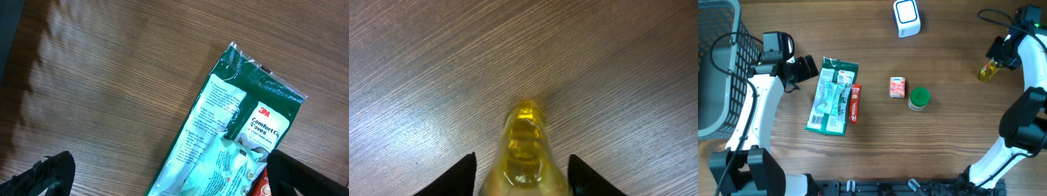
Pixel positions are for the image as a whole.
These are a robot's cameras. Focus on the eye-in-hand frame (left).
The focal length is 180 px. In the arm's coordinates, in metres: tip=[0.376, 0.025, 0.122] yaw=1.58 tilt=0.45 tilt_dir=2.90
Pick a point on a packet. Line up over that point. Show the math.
Packet: at (234, 135)
Going straight down, the gripper lands at: (161, 121)
Offset right in the picture: about 0.096 m
Offset up in the picture: about -0.017 m
Picture right, in the arm's axes = (cos(yaw), sin(yaw)) = (cos(1.58), sin(1.58)) = (-0.009, 1.000)
Picture up, in the arm's axes = (-sin(yaw), cos(yaw)) = (-1.000, -0.009)
Move = offset right * picture right + offset up * picture up = 0.096 * (-0.009, 1.000) + (-0.017) * (-1.000, -0.009) = (0.016, 0.096) m
New position = tip + move = (0.376, 0.025) + (0.016, 0.096) = (0.392, 0.121) m
Distance to move = sqrt(0.016^2 + 0.096^2) = 0.097 m
Lined up before the move (within 0.02 m)? 0.097 >= 0.02, so no
